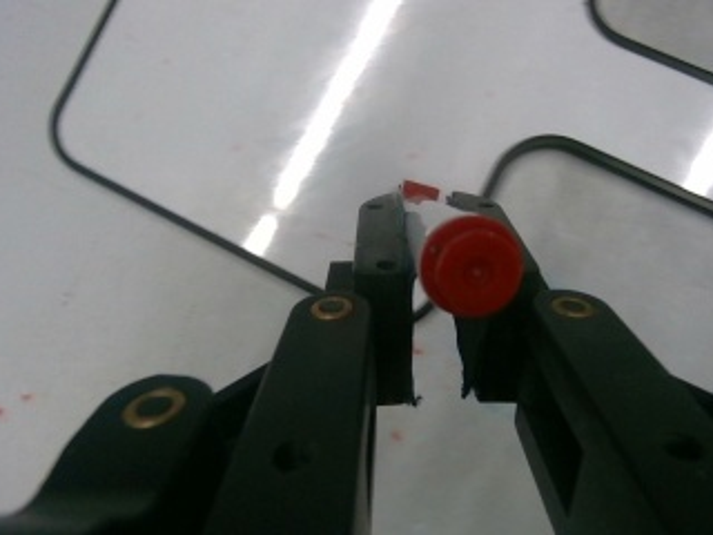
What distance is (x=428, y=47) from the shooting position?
167mm

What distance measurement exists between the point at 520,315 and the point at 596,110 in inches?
4.19

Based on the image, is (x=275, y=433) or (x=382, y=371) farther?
(x=382, y=371)

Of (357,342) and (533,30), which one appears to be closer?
(357,342)

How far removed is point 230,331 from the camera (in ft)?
0.576

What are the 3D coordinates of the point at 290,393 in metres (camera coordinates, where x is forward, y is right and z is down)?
(0.061, -0.008, 0.016)

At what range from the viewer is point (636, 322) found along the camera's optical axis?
151mm

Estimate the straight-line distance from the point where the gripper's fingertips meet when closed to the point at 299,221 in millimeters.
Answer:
73

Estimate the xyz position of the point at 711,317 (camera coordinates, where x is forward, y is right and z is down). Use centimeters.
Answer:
(14.6, 11.5, 1.6)

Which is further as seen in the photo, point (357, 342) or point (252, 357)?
point (252, 357)

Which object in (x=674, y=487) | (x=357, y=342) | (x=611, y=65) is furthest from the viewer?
(x=611, y=65)

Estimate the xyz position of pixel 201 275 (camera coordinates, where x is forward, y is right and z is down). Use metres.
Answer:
(0.179, -0.055, 0.003)

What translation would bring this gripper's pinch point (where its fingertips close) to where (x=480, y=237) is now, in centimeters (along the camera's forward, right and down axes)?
(-3.1, 0.5, 0.0)

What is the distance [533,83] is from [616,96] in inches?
1.08

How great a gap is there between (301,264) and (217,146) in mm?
53

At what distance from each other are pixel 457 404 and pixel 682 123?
0.119 meters

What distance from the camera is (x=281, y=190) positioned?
6.81 inches

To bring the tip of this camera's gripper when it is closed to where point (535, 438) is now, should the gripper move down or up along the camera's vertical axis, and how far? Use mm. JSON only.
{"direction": "down", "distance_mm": 33}

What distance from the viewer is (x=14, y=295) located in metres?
0.192

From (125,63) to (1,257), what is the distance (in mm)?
87

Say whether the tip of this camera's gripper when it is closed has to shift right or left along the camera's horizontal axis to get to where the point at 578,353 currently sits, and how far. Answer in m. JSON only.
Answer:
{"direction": "right", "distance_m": 0.017}

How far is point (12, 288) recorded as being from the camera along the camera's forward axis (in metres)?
0.192

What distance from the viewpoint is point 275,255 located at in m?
0.172

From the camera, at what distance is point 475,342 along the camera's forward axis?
8.8 centimetres

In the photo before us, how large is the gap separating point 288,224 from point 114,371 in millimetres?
83

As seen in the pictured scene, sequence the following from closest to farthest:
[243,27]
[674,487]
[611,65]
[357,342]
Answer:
1. [674,487]
2. [357,342]
3. [611,65]
4. [243,27]

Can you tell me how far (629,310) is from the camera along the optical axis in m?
0.152
